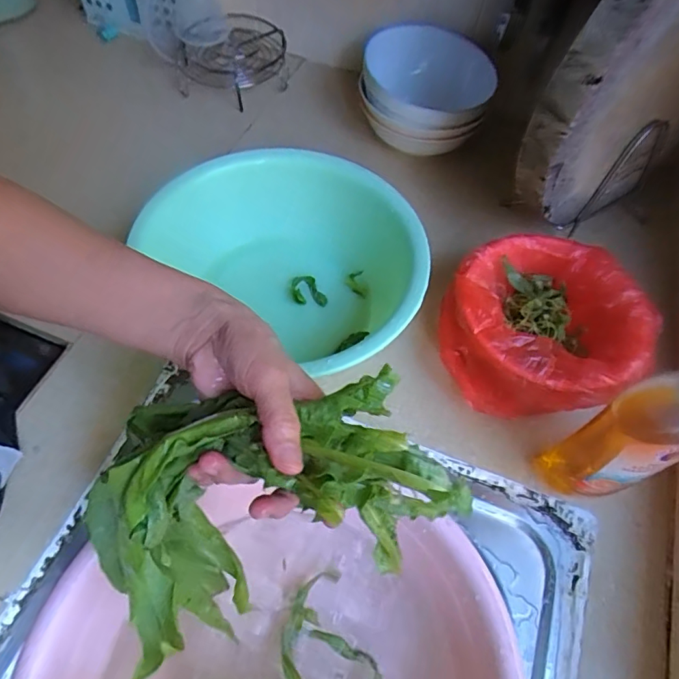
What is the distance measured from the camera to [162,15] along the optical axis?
759 millimetres

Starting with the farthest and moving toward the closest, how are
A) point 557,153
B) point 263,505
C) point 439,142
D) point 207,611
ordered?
point 439,142, point 557,153, point 207,611, point 263,505

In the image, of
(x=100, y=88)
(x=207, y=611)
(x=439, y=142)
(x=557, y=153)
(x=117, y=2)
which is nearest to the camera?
(x=207, y=611)

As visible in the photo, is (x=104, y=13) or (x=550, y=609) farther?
(x=104, y=13)

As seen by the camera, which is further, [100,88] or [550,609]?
[100,88]

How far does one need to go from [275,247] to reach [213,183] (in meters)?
0.10

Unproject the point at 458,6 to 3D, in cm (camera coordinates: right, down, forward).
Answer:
(16.5, -46.1, 69.2)

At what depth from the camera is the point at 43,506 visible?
420 millimetres

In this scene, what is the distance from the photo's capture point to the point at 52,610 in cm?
38.9

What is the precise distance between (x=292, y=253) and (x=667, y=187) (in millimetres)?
472

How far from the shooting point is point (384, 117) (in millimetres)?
616

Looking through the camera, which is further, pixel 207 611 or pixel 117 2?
pixel 117 2

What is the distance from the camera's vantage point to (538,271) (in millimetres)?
539

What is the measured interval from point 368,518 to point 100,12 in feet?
2.91

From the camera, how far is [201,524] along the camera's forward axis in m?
0.37

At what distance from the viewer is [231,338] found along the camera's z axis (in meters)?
0.29

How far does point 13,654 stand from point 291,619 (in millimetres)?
216

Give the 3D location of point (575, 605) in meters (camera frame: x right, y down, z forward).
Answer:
(0.192, 0.216, 0.407)

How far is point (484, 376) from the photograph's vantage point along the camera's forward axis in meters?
0.46

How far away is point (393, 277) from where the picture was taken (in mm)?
528

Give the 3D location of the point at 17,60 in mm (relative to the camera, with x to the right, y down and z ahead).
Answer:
(-562, -487, 873)

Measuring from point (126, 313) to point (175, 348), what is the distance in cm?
4.4

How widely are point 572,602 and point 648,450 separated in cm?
15.1
